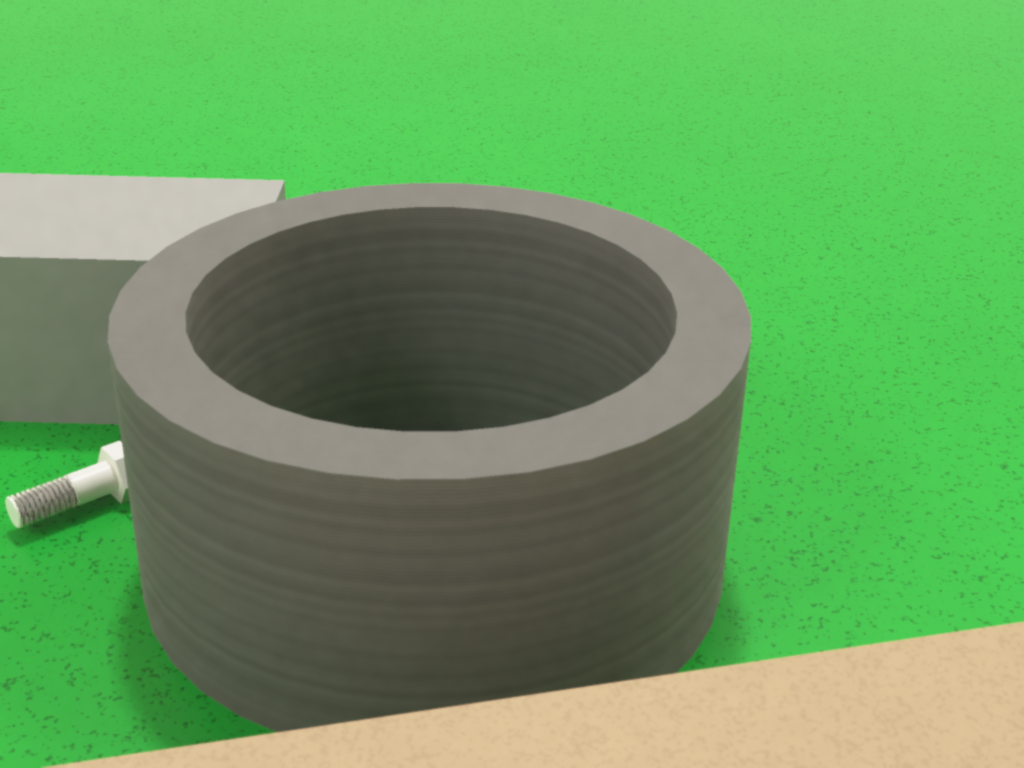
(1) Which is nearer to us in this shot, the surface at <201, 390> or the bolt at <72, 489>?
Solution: The surface at <201, 390> sits closer.
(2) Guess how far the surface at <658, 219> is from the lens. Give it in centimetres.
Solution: Somewhere near 37.3 cm.
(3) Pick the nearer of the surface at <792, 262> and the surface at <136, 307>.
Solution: The surface at <136, 307> is in front.
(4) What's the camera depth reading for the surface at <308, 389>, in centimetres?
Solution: Its depth is about 26.4 cm.
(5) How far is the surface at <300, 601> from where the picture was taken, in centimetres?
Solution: It's 19.4 cm away.
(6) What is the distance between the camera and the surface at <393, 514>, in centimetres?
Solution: It's about 18.3 cm away.
